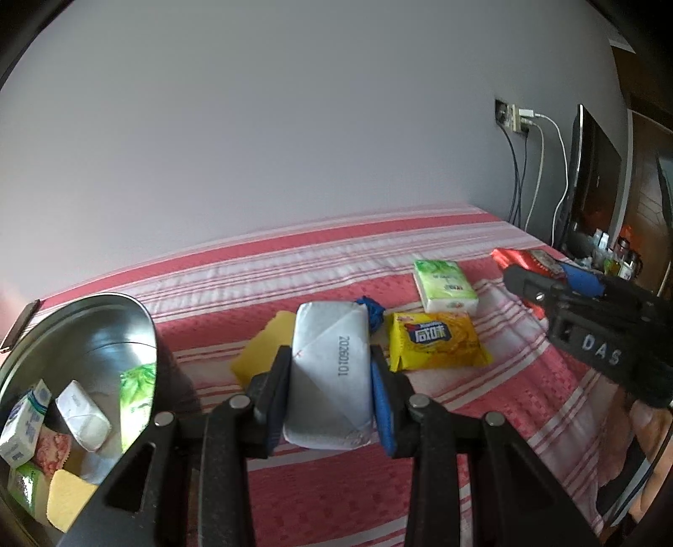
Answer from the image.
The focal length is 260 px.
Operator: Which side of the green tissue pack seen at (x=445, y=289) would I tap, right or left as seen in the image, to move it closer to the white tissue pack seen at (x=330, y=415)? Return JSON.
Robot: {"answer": "right"}
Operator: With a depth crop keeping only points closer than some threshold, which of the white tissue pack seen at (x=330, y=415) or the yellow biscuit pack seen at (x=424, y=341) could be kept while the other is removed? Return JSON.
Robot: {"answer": "the white tissue pack"}
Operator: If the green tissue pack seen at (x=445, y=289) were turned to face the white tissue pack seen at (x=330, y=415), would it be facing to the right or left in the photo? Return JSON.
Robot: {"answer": "left"}
